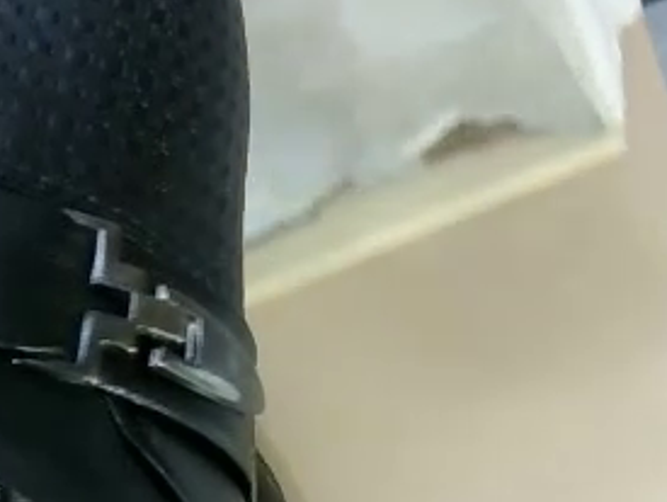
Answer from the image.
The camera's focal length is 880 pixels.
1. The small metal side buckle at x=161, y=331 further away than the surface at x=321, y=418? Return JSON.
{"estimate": false}
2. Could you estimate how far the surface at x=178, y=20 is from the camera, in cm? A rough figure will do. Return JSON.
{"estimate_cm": 13}
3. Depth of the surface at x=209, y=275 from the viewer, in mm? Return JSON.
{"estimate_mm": 120}
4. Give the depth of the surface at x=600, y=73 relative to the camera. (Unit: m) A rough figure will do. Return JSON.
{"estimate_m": 0.27}
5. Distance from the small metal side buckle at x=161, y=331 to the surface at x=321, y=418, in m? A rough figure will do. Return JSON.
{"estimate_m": 0.32}
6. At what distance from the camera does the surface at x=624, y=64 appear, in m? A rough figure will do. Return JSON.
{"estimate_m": 0.38}
